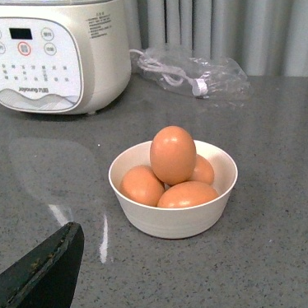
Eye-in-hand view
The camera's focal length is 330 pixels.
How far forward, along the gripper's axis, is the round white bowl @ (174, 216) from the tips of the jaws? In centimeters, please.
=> 12.9
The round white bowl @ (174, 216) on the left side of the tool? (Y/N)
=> Y
